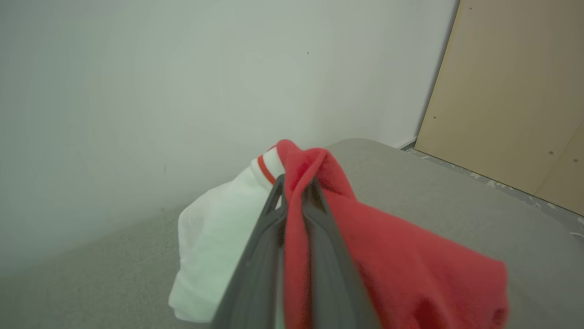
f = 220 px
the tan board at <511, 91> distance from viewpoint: 886 mm
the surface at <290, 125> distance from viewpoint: 626 mm
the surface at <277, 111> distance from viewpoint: 575 mm
